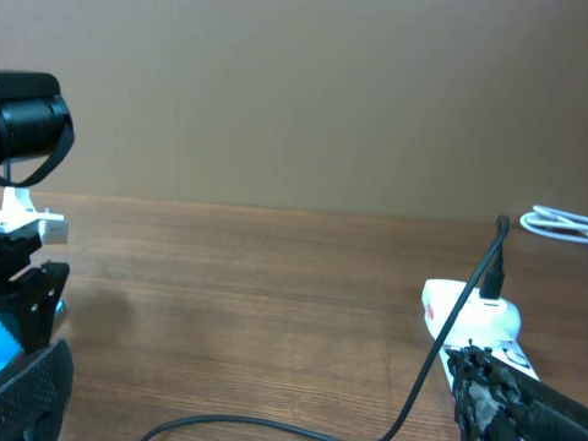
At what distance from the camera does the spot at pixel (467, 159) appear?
605 mm.
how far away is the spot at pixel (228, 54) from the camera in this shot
553 mm.
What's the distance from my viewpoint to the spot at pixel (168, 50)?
555 mm.
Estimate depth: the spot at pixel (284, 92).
572 mm.
